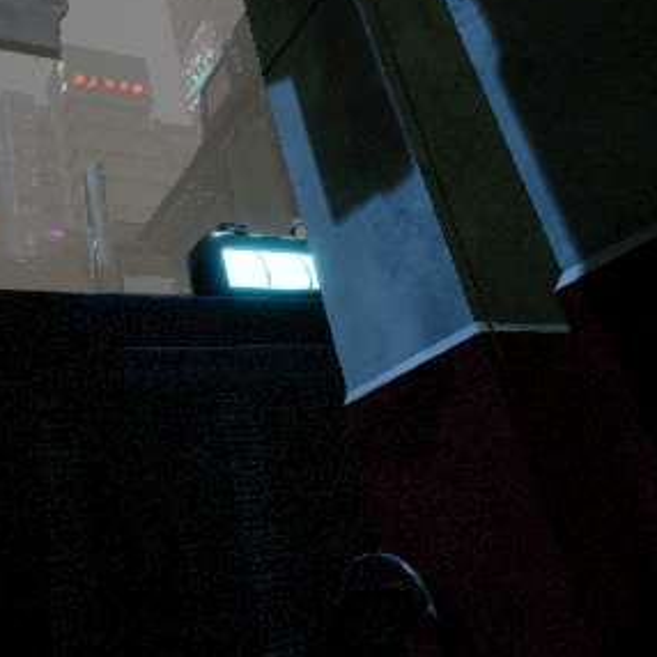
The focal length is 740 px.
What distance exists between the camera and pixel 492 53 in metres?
2.58

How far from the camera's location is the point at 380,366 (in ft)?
10.0

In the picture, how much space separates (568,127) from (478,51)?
1.59 feet

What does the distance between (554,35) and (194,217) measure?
31875 mm

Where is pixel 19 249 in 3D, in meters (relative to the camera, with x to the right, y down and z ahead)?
(-26.64, -7.00, 59.47)

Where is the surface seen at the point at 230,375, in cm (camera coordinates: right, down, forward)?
(-51, 22, 372)

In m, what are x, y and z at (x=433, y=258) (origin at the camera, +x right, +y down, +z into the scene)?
(0.37, -0.28, 2.82)

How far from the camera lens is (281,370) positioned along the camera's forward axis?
154 inches

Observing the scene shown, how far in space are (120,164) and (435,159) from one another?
69.6m

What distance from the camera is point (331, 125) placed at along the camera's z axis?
329cm

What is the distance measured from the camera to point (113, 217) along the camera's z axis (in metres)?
64.8

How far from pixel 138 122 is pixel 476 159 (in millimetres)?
73100

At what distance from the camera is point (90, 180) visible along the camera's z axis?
3847 centimetres

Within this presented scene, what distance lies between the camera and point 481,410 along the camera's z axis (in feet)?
8.57

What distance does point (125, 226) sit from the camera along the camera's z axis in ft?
125

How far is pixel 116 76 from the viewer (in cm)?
7119
